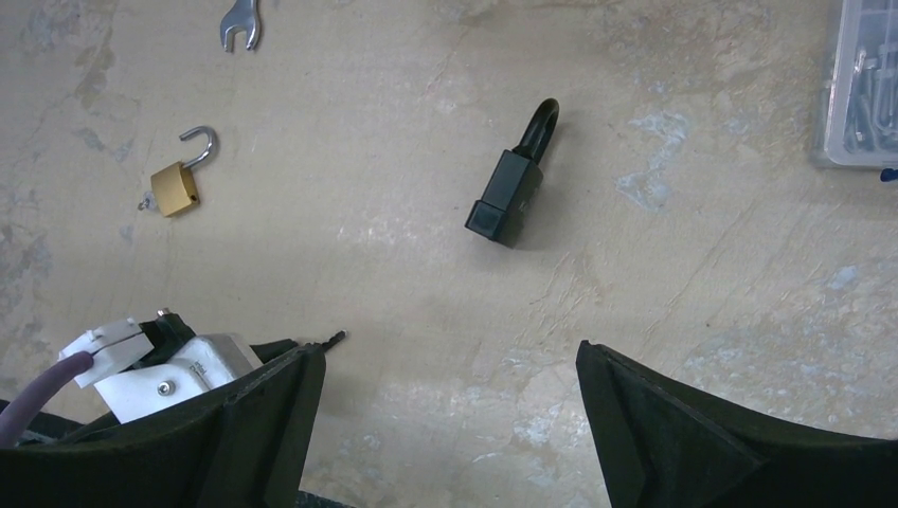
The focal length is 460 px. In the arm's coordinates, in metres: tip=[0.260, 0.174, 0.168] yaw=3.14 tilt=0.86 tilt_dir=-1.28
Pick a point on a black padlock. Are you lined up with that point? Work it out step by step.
Black padlock: at (500, 209)
Going straight down, the gripper lands at: (530, 300)
Error right in the image ≈ -0.006 m
Error up in the image ≈ 0.052 m
Image right, in the arm's axes = (cos(yaw), sin(yaw)) = (cos(3.14), sin(3.14)) = (-1.000, 0.002)
Image up, in the arm's axes = (-sin(yaw), cos(yaw)) = (-0.002, -1.000)
Move = error right × image right + error up × image up = -0.006 × (-1.000, 0.002) + 0.052 × (-0.002, -1.000) = (0.006, -0.052) m
Target = tip + move = (0.260, 0.174) + (0.006, -0.052) = (0.266, 0.122) m
Length of the move = √(0.006² + (-0.052)²) = 0.052 m
Lined up (within 0.02 m)? 0.052 ≥ 0.02, so no
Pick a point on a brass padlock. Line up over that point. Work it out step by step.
Brass padlock: at (173, 184)
Going straight down, the gripper lands at: (530, 300)
Error right in the image ≈ -0.280 m
Error up in the image ≈ 0.086 m
Image right, in the arm's axes = (cos(yaw), sin(yaw)) = (cos(3.14), sin(3.14)) = (-1.000, 0.002)
Image up, in the arm's axes = (-sin(yaw), cos(yaw)) = (-0.002, -1.000)
Move = error right × image right + error up × image up = -0.280 × (-1.000, 0.002) + 0.086 × (-0.002, -1.000) = (0.280, -0.087) m
Target = tip + move = (0.260, 0.174) + (0.280, -0.087) = (0.540, 0.087) m
Length of the move = √(0.280² + (-0.087)²) = 0.293 m
Lined up before the move (within 0.02 m)? 0.293 ≥ 0.02, so no
